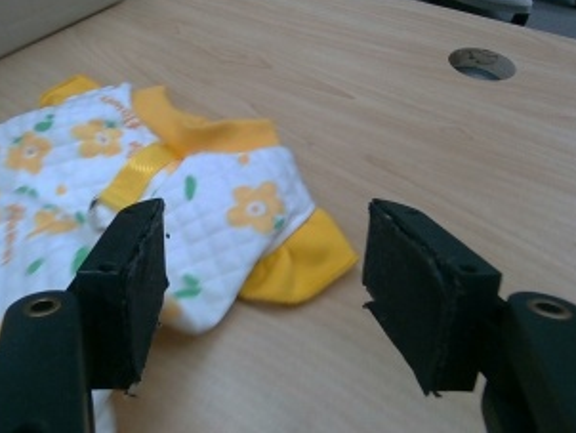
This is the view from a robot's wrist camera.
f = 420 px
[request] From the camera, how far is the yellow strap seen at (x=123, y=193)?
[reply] Roughly 8.7 in.
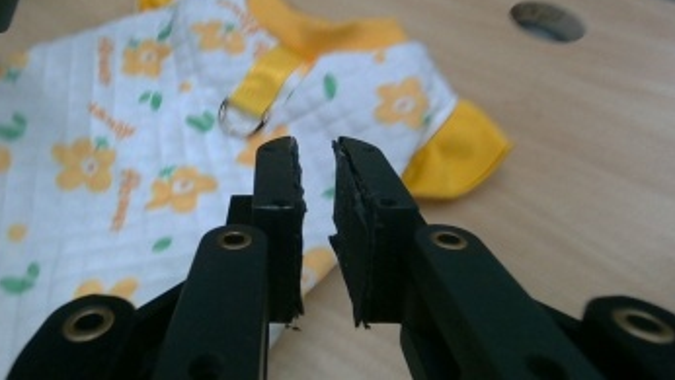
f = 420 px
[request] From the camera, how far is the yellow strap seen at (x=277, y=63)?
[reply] Roughly 8.8 in.
